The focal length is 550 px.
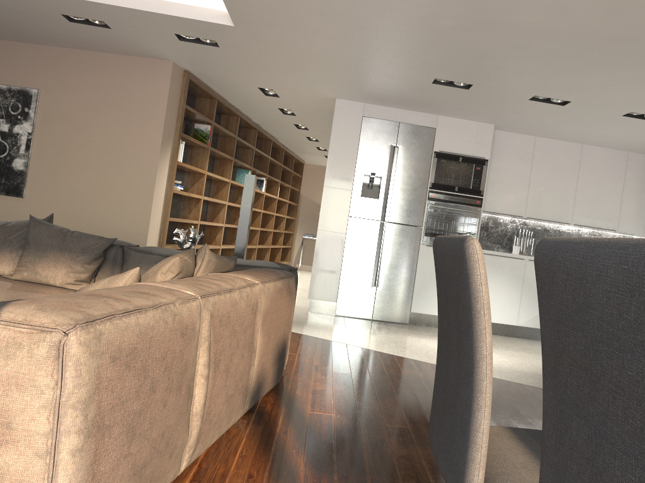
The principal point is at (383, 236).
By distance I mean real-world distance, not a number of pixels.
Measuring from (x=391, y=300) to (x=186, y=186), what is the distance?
2.99 meters

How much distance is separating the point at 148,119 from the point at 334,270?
257 centimetres

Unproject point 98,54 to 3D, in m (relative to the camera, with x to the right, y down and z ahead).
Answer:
(-3.01, -1.92, 5.86)

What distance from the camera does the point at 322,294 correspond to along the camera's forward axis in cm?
641

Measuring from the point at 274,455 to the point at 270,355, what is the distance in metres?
0.62

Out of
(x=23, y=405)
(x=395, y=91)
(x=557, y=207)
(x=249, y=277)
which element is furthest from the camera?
(x=557, y=207)

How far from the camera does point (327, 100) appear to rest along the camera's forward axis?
6.57 meters

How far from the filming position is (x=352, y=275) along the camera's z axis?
21.2ft

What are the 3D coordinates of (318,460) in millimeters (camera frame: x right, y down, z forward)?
(-269, 924, 2282)

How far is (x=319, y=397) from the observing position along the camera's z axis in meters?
3.14

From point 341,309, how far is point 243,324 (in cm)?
416

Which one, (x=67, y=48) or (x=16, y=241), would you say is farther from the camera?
(x=67, y=48)

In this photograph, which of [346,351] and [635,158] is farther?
[635,158]

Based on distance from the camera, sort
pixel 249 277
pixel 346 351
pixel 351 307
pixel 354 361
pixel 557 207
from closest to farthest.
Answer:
1. pixel 249 277
2. pixel 354 361
3. pixel 346 351
4. pixel 351 307
5. pixel 557 207

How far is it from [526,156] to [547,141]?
1.07 ft

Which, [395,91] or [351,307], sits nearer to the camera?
[395,91]

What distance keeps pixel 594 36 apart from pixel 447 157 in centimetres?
294

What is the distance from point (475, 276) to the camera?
1.07 metres

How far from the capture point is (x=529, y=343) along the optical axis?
6405 millimetres

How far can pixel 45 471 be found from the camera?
3.96 ft

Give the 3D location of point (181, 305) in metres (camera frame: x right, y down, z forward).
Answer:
(-0.64, 0.22, 1.75)

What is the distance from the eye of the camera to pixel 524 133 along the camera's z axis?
6.83 m

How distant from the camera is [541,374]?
4683 mm
